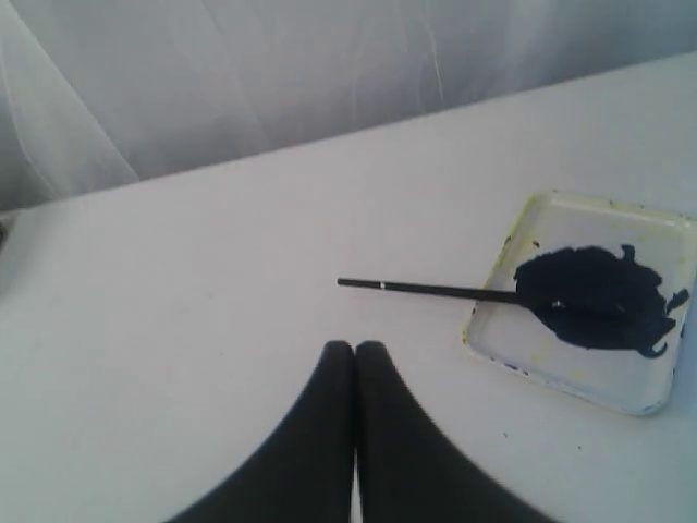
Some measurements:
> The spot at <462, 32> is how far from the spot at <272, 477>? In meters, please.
0.877 m or so.
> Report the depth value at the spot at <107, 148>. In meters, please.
0.955 m from the camera.
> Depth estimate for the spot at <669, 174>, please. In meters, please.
0.671 m, roughly.
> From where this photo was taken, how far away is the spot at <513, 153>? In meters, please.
Close to 0.771 m.
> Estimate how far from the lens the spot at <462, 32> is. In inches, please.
I'd say 33.4 in.
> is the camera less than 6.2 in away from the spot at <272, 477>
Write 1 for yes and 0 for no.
1
